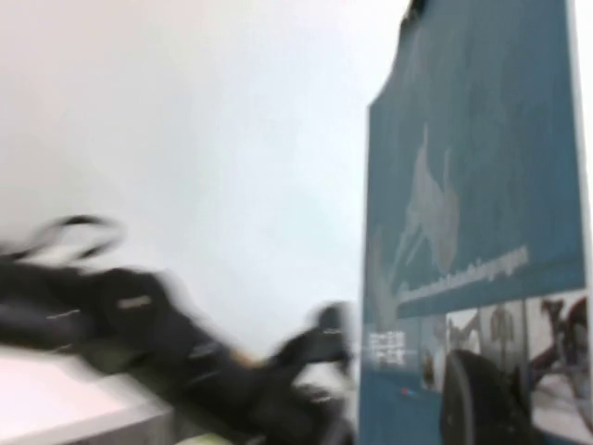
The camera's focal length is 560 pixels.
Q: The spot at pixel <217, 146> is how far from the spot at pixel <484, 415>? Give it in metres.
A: 0.683
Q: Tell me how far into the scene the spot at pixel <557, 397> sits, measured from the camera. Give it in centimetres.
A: 10.7
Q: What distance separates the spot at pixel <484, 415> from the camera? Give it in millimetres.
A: 85
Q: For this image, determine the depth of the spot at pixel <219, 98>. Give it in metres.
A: 0.720
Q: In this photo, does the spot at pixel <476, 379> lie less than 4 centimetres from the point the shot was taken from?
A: no
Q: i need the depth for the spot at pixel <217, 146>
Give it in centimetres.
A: 74.2
